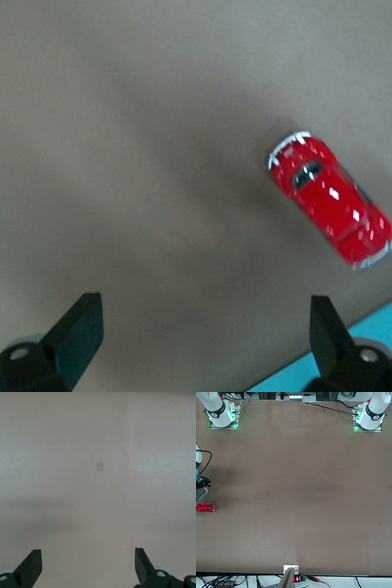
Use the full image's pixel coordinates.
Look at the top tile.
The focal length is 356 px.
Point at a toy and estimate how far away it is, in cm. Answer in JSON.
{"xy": [331, 199], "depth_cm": 23.5}
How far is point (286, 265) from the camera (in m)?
0.286
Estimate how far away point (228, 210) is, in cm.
28.0
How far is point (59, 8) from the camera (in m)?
0.254
